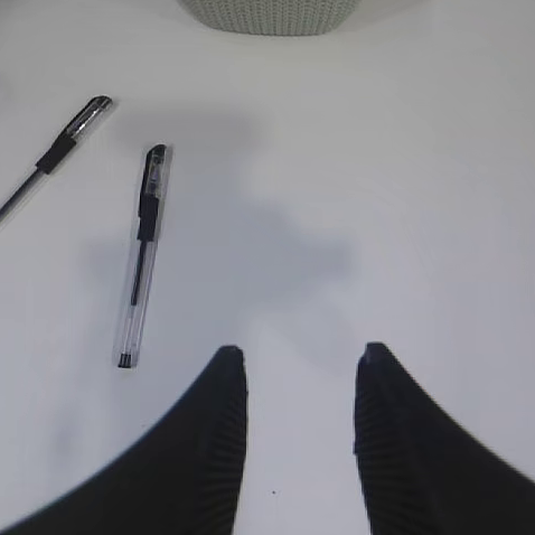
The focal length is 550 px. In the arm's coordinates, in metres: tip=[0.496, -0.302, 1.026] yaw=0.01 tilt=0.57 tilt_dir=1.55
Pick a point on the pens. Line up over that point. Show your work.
Pens: pixel (142, 253)
Spot straight below the gripper: (283, 338)
Gap right in the picture ≈ -0.092 m
Gap up in the picture ≈ 0.056 m
Picture right, in the arm's axes = (cos(yaw), sin(yaw)) = (cos(0.01), sin(0.01)) = (1.000, 0.010)
Picture up, in the arm's axes = (-sin(yaw), cos(yaw)) = (-0.010, 1.000)
Move = gap right · picture right + gap up · picture up = -0.092 · (1.000, 0.010) + 0.056 · (-0.010, 1.000) = (-0.093, 0.055) m
Target = tip + move = (0.496, -0.302) + (-0.093, 0.055) = (0.403, -0.247) m
Length of the move = √((-0.093)² + 0.055²) = 0.108 m
Lined up before the move (within 0.02 m)? 0.108 ≥ 0.02, so no
